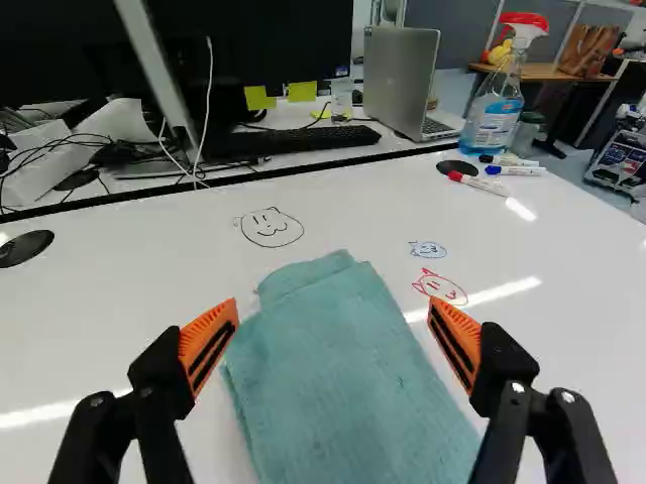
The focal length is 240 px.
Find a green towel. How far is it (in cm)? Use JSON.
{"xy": [343, 374], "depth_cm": 22.4}
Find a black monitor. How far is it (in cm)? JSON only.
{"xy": [278, 45], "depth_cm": 47.3}
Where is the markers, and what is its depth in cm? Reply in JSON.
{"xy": [479, 184], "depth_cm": 48.1}
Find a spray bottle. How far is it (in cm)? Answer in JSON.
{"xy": [494, 121], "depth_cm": 54.2}
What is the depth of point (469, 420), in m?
0.21
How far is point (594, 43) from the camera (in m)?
2.02
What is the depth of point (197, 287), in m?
0.31
